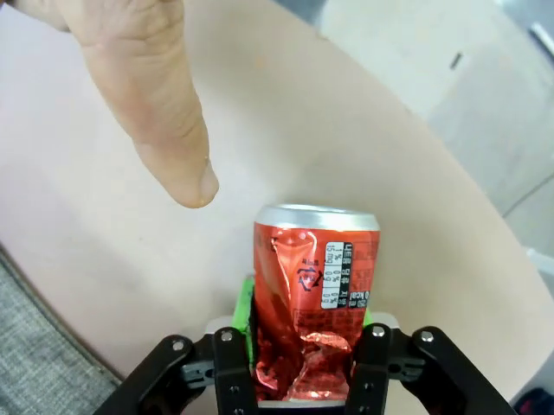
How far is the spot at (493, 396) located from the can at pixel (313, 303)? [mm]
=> 66 millimetres or so.
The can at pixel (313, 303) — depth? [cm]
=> Looks like 10.0 centimetres.
